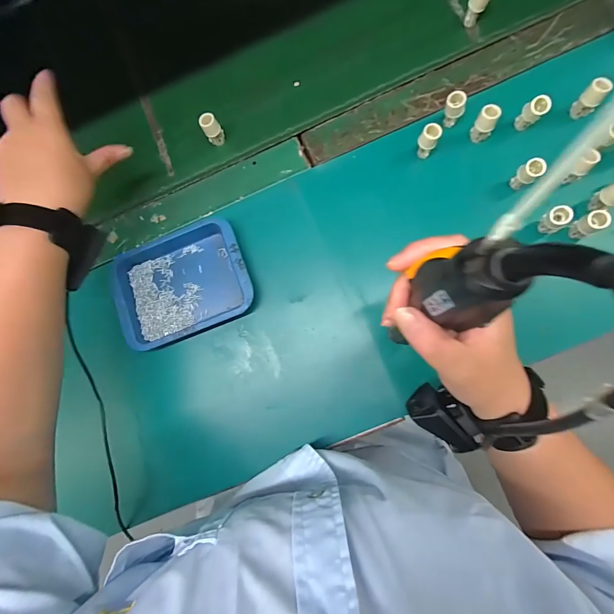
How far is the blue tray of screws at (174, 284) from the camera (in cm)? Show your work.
Endpoints: (117, 311), (244, 260)
Physical span ≈ 16.2 cm
Span in pixels = √((244 − 117)² + (311 − 260)²) = 137 px
Focal length ≈ 350 px
Distance = focal length × physical span / span in pixels = 350 × 16.2 / 137 = 41.4 cm
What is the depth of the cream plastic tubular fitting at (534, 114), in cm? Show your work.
Endpoints: (513, 125), (551, 98)
Physical span ≈ 5.1 cm
Span in pixels = √((551 − 513)² + (125 − 98)²) = 47 px
Distance = focal length × physical span / span in pixels = 350 × 5.1 / 47 = 38.0 cm
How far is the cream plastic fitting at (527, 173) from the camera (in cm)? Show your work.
Endpoints: (510, 187), (544, 160)
Physical span ≈ 4.7 cm
Span in pixels = √((544 − 510)² + (187 − 160)²) = 43 px
Distance = focal length × physical span / span in pixels = 350 × 4.7 / 43 = 38.3 cm
